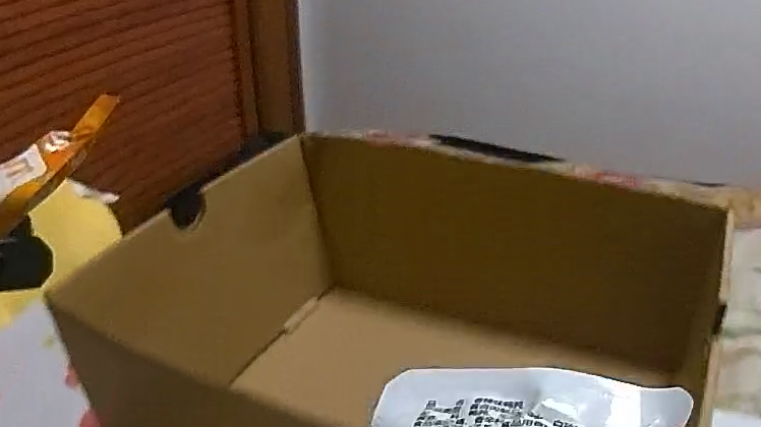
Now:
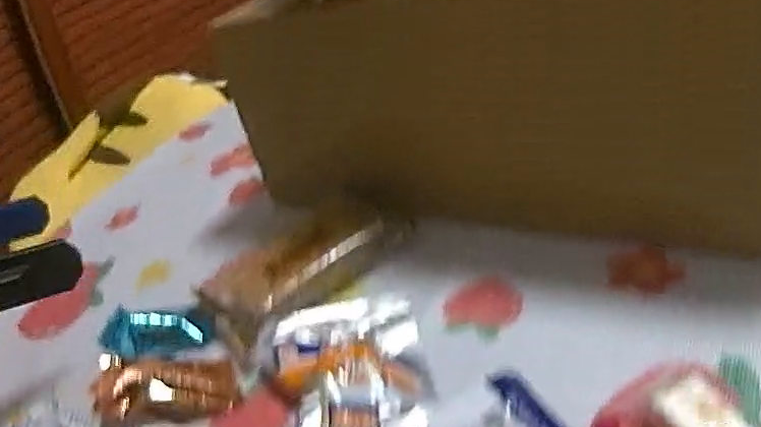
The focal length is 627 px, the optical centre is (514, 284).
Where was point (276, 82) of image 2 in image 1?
[108, 380]
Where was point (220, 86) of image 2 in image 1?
[111, 202]
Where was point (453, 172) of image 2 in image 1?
out of view
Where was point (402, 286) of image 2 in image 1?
out of view
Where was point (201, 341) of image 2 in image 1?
out of view
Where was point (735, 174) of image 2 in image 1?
out of view
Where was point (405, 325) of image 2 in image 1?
out of view
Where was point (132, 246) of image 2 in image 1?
out of view
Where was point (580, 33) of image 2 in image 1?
out of view
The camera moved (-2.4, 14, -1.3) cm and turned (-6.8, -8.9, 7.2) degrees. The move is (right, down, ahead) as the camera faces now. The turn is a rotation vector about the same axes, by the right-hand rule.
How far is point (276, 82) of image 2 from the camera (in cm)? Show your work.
Match in image 1: (108, 380)
Lens distortion: too large to triangulate
Depth ≈ 29.7 cm
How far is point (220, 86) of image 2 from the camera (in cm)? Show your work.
Match in image 1: (111, 202)
Lens distortion: too large to triangulate
Depth ≈ 77.5 cm
